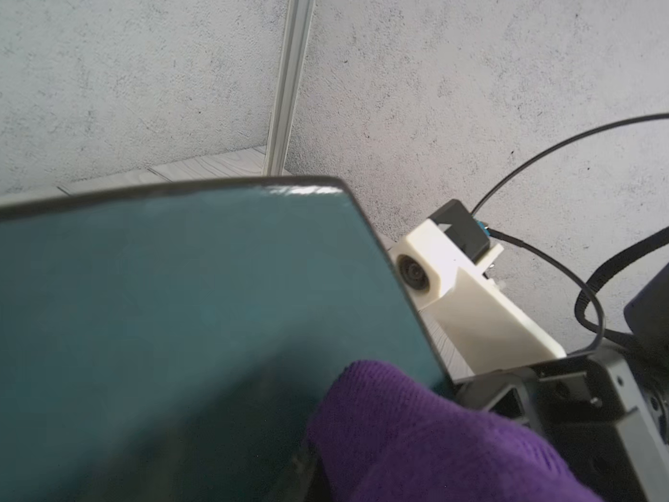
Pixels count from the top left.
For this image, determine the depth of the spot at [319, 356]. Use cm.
I'd estimate 9.6cm.

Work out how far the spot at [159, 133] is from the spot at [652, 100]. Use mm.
697mm or so.

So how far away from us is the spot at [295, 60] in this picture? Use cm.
Roughly 63.3cm.

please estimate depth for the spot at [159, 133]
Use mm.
The spot at [159, 133] sits about 534mm away.

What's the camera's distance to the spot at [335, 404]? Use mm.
Depth: 74mm.

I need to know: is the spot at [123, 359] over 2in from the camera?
Yes

